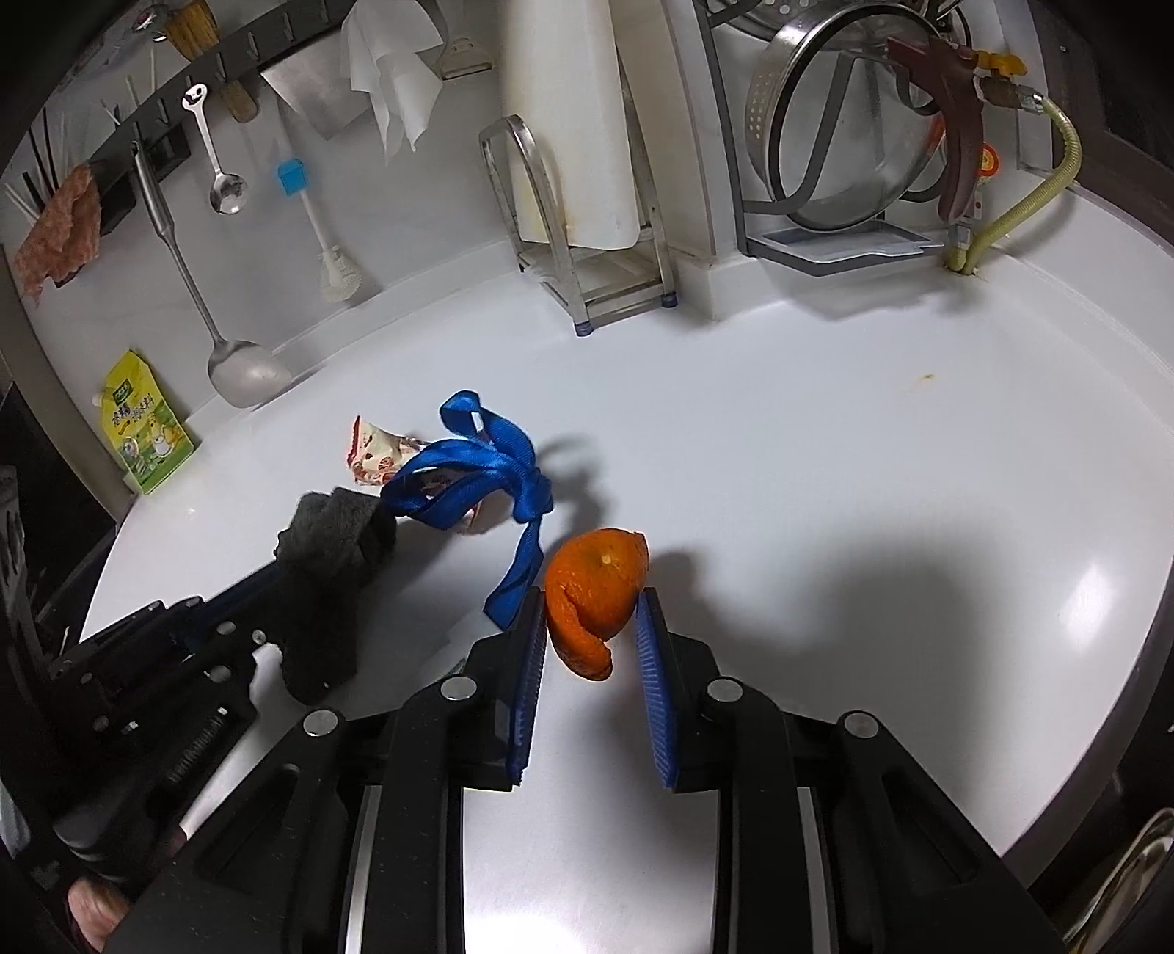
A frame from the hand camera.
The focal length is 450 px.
Q1. How much jaw opening does the curled orange peel require?
A1. 24 mm

